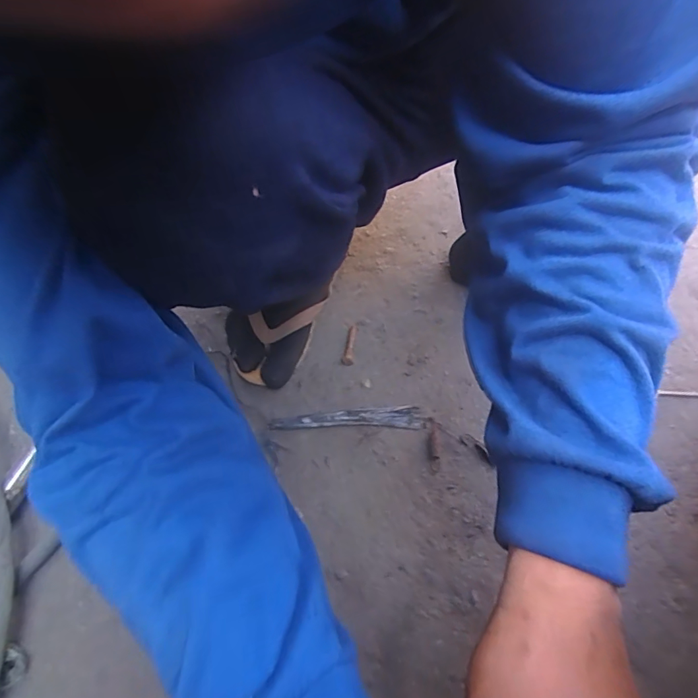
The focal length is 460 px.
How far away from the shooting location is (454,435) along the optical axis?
0.473 metres

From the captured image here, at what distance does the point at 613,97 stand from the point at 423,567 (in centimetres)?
36.6

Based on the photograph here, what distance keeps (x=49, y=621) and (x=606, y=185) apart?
0.494 metres

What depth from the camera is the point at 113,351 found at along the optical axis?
0.667ft

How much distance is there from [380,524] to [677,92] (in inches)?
14.60

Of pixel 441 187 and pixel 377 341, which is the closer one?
pixel 377 341

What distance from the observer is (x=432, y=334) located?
0.553m

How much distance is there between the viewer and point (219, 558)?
8.17 inches

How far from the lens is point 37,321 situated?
19.4 cm

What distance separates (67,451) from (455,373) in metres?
0.395

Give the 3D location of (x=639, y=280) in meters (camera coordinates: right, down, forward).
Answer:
(0.131, -0.031, 0.207)

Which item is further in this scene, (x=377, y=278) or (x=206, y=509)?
(x=377, y=278)

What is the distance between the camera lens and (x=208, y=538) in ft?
0.692

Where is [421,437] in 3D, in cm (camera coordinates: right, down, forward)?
(7.5, 9.1, 47.0)

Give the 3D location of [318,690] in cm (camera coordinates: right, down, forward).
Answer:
(-1.2, 13.9, 18.7)

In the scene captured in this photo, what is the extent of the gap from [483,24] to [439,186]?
0.523 metres

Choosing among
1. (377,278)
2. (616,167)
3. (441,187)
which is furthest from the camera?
(441,187)

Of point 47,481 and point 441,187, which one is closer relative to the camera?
point 47,481

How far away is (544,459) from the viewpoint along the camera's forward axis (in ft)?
0.616

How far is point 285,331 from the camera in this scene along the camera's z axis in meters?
0.509

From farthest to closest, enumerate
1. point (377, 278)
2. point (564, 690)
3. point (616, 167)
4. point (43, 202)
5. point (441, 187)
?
point (441, 187), point (377, 278), point (616, 167), point (43, 202), point (564, 690)

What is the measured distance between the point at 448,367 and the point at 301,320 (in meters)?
0.176

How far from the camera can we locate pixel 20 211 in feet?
0.604
